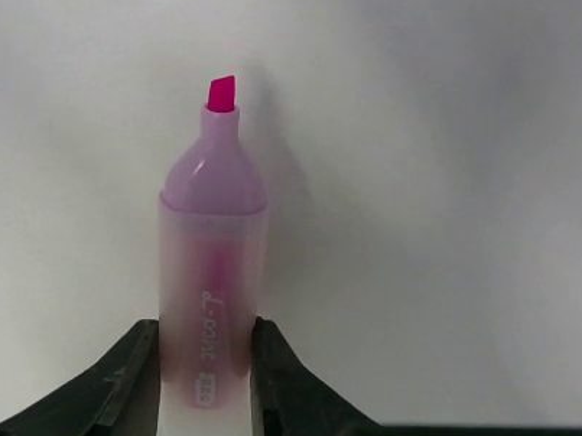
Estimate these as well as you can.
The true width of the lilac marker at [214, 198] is 2.2 centimetres.
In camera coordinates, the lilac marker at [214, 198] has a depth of 11.2 centimetres.
